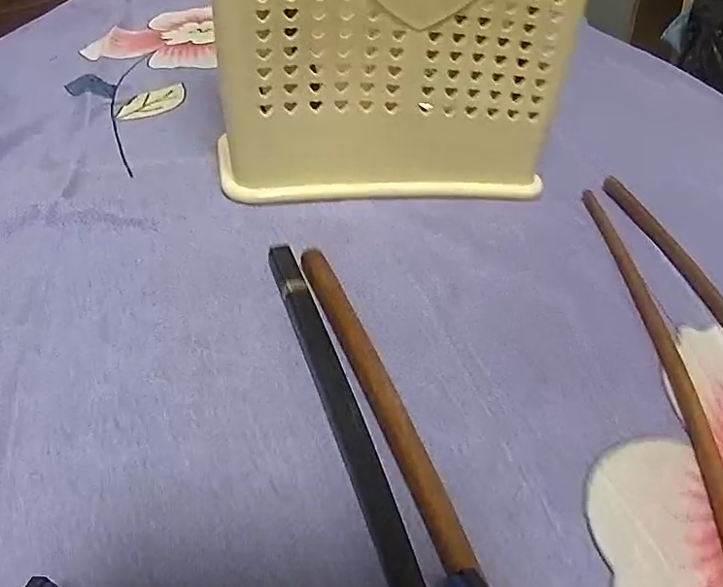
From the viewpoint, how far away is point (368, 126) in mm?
213

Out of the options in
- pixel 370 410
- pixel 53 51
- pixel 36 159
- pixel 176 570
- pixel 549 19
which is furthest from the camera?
pixel 53 51

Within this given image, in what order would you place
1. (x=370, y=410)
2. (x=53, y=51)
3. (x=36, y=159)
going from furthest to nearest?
(x=53, y=51), (x=36, y=159), (x=370, y=410)

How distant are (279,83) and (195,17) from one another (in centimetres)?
30.3

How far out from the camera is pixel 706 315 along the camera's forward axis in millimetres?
205

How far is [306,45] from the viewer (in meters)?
0.187

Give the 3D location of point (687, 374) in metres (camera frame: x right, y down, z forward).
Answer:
(0.107, 0.020, 0.172)

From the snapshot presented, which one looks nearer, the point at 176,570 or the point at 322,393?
the point at 176,570

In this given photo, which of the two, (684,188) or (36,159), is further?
(684,188)

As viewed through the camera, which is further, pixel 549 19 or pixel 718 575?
pixel 549 19

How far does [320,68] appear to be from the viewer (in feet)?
0.645

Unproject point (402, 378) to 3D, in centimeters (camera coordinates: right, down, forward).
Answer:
(1.1, 2.3, 16.2)

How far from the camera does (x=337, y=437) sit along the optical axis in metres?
0.144

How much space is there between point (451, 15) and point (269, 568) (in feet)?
0.581

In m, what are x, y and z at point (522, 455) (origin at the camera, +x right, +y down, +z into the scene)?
(0.043, 0.040, 0.147)

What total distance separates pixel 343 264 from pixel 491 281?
0.164ft

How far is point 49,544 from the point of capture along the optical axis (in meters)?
0.112

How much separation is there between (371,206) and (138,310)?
0.097 m

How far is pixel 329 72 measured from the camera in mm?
197

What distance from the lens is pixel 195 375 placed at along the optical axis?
15.4cm

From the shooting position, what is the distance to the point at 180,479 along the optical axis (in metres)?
0.130

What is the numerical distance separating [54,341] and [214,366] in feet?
0.165

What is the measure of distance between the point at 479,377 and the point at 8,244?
0.171 meters
